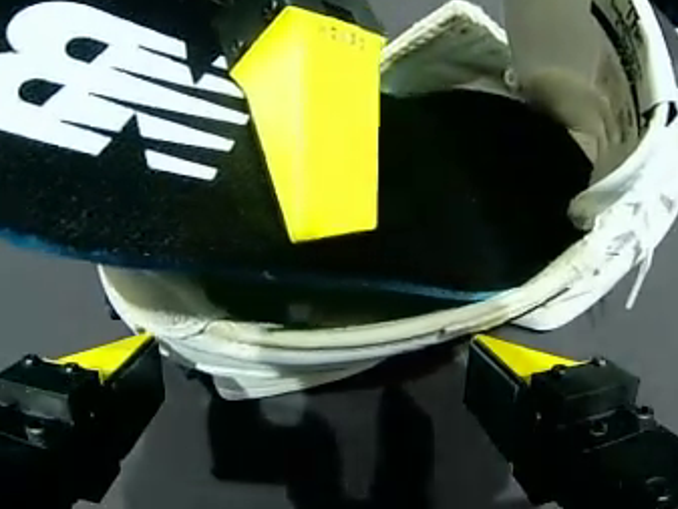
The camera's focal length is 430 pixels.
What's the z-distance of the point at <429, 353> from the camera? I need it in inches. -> Roughly 7.6 in from the viewpoint.
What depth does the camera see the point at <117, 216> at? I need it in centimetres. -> I'd estimate 5.2 cm.
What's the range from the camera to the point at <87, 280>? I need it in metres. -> It's about 0.200 m away.
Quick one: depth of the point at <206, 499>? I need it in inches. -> About 6.6 in from the camera.
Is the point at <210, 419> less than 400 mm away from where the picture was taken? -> yes
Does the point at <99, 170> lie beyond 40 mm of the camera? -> yes
